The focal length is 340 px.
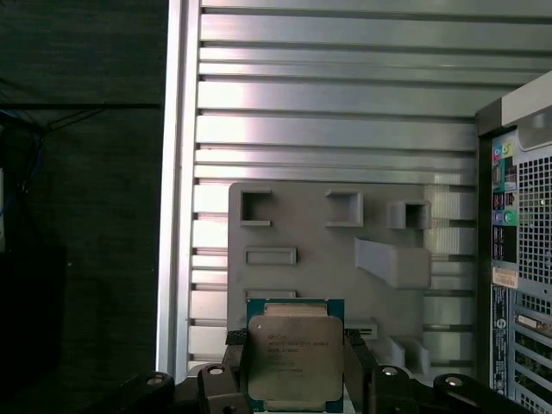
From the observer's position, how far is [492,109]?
0.350 meters

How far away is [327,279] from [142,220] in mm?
1010

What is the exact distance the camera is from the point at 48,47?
4.188ft

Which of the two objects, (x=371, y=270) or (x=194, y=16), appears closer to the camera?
(x=371, y=270)

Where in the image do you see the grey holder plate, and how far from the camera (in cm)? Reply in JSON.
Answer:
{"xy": [328, 251], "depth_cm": 38.0}

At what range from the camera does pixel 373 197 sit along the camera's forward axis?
0.383 m

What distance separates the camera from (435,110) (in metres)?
0.390

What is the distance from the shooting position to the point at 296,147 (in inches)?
15.41

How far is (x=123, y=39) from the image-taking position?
4.171ft

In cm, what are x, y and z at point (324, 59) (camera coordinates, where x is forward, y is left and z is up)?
(39.4, -5.8, 17.5)

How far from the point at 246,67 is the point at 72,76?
1185 millimetres

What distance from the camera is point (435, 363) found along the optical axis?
15.09 inches

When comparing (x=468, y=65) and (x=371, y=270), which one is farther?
(x=468, y=65)

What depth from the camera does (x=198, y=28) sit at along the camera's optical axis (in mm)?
395

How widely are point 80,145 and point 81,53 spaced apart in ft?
1.148

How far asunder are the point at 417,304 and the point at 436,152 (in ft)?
0.573

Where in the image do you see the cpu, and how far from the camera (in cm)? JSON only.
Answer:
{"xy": [294, 355], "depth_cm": 15.1}

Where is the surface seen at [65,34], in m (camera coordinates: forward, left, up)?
(1.278, 0.787, 0.667)

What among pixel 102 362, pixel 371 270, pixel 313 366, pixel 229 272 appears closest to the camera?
pixel 313 366
